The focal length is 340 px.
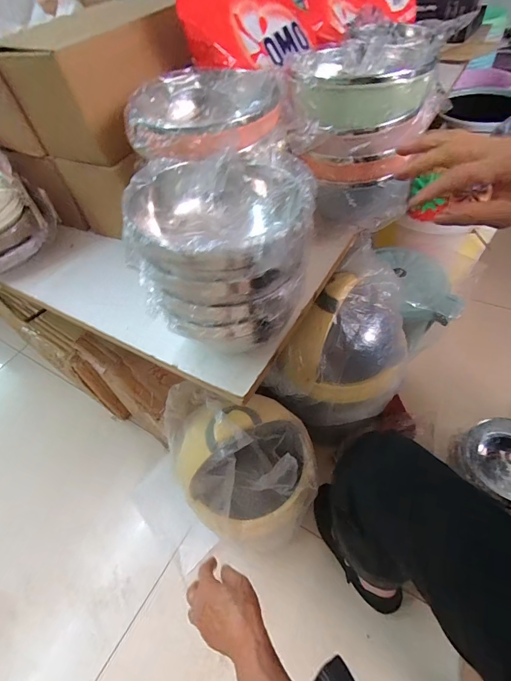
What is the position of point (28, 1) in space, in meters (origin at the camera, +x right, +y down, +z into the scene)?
(-0.307, -0.458, 0.463)

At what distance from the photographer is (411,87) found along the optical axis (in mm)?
354

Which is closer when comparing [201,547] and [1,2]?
[1,2]

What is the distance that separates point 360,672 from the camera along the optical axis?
57.5cm

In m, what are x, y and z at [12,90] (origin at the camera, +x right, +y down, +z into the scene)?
(-0.307, -0.316, 0.433)

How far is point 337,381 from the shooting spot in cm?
57.9

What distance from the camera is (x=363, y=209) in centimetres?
46.6

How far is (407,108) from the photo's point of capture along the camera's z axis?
37.0 cm

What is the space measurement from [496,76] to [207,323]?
134.6 cm

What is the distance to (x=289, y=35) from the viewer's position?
1.666 ft

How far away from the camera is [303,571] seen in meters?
0.654

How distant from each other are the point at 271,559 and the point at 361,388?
38.2 centimetres

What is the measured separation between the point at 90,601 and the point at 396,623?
58.4 centimetres

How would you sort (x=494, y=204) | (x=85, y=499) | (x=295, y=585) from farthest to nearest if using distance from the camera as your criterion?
(x=85, y=499)
(x=295, y=585)
(x=494, y=204)

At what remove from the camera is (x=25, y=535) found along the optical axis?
0.757m

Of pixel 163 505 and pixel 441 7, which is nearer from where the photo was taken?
pixel 163 505

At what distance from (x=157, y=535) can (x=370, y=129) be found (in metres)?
0.817

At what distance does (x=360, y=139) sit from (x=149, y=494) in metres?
0.783

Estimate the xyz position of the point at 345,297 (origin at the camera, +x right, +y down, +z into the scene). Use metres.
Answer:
(0.139, -0.066, 0.527)

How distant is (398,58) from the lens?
422 millimetres

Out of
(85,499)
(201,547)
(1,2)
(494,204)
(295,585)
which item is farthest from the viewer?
(85,499)

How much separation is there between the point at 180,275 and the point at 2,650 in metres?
0.857

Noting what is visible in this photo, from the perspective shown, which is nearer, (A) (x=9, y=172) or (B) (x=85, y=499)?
(A) (x=9, y=172)
